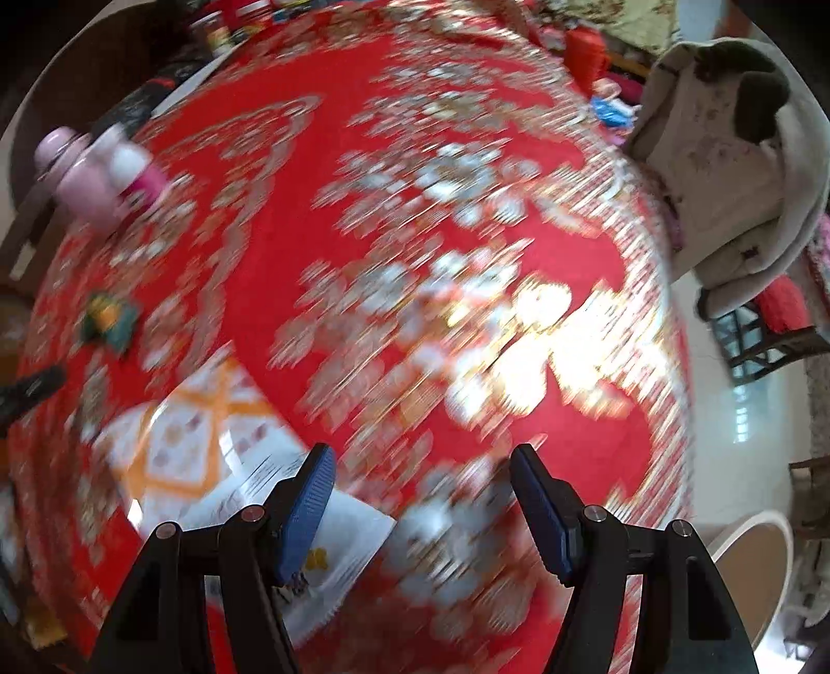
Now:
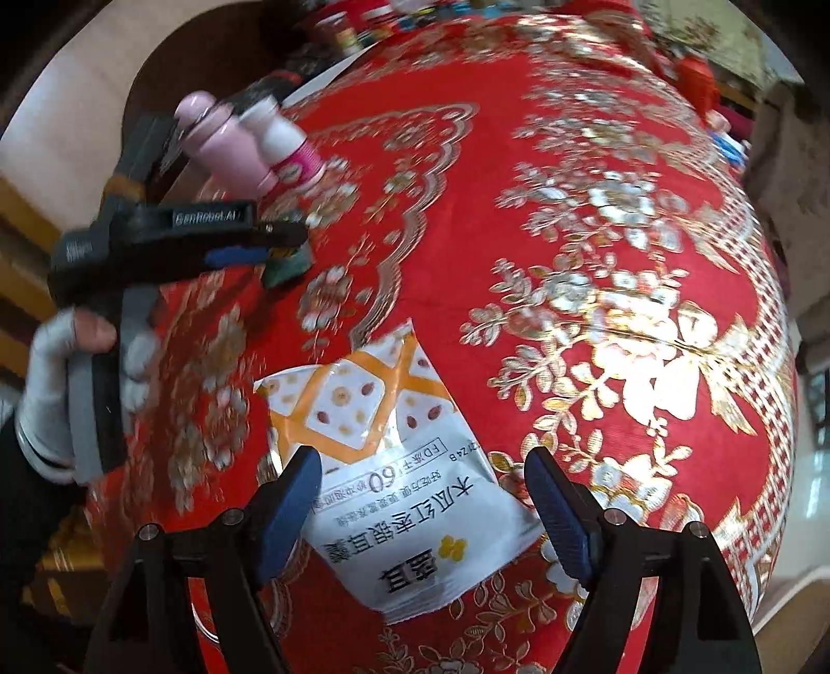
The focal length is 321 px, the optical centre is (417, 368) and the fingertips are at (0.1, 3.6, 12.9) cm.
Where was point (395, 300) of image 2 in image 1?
[220, 323]
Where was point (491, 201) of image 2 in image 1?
[308, 202]
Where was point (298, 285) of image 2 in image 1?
[140, 322]
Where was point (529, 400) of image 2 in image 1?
[346, 410]
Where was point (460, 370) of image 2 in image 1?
[280, 386]
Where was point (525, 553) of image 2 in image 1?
[373, 567]
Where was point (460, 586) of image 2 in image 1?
[335, 594]
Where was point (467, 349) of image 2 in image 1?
[282, 365]
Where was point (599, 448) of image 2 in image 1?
[428, 452]
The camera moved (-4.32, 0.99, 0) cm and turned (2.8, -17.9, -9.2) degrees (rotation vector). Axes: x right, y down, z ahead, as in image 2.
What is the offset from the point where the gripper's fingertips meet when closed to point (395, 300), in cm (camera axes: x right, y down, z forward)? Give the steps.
In image 1: (220, 323)
Lens distortion: too large to triangulate
Depth ≈ 18.5 cm
Right of the camera = (x - centre x) × depth / focal length = (395 - 417) × 18.5 / 321 = -1.3 cm
Down from the camera = (y - centre y) × depth / focal length = (300 - 368) × 18.5 / 321 = -3.9 cm
Offset = (right, down, depth) - fingertips = (-1.3, -3.9, 18.5) - (0.1, 3.6, 12.9) = (-1.4, -7.5, 5.6) cm
Would closing now pinch that exact spot? no
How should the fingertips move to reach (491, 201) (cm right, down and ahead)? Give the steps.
In image 1: (308, 202)
Lens distortion: too large to triangulate
Depth ≈ 19.3 cm
Right of the camera ≈ 5.0 cm
Down from the camera ≈ -11.4 cm
Offset = (right, down, depth) - fingertips = (5.0, -11.4, 19.3) - (0.1, 3.6, 12.9) = (4.9, -15.0, 6.4) cm
Would closing now pinch that exact spot? no
